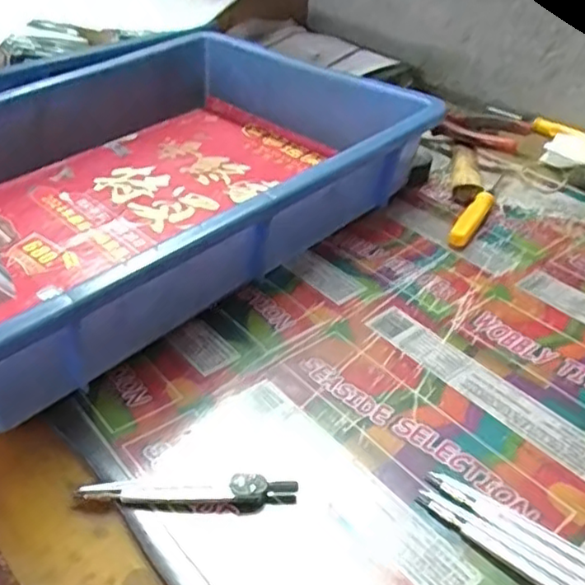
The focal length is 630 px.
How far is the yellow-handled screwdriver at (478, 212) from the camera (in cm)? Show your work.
Edges: (501, 175), (451, 247)
True span across the line of sight ≈ 7.3 cm
Span in the image = √((501 - 451)² + (247 - 175)²) = 88 px
Depth = focal length · true span / span in the image = 630 · 7.3 / 88 = 52.3 cm
